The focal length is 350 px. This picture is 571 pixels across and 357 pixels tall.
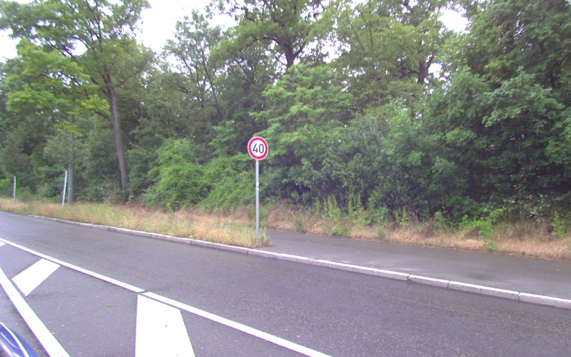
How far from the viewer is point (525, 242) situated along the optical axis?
31.5 ft

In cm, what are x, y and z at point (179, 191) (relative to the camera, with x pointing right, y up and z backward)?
(-619, -72, -2068)

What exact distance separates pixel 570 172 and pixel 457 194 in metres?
3.12

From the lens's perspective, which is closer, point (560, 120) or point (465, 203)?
point (560, 120)

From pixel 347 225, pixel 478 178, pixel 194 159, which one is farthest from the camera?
pixel 194 159

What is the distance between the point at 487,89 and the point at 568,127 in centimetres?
256

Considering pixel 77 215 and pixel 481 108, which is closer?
pixel 481 108

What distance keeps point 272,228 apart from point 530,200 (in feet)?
29.0

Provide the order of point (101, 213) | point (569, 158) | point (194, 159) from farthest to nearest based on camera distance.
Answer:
point (194, 159) → point (101, 213) → point (569, 158)

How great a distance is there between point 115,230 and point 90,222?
269 cm

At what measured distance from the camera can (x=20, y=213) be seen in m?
21.8

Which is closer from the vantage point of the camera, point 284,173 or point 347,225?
point 347,225

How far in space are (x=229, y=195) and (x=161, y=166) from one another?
286 inches

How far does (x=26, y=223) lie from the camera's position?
53.8ft

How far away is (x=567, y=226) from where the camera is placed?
816 cm

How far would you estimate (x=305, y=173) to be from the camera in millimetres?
14105

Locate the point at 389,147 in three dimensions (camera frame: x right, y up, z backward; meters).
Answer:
(3.71, 1.09, -12.25)

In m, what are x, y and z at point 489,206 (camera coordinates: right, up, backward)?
(6.36, -0.86, -10.64)

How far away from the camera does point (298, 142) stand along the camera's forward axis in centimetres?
1524

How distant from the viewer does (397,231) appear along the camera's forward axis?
12059mm

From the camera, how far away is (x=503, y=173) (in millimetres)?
10883

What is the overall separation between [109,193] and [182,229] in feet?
65.2

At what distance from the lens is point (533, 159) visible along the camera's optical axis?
997 centimetres
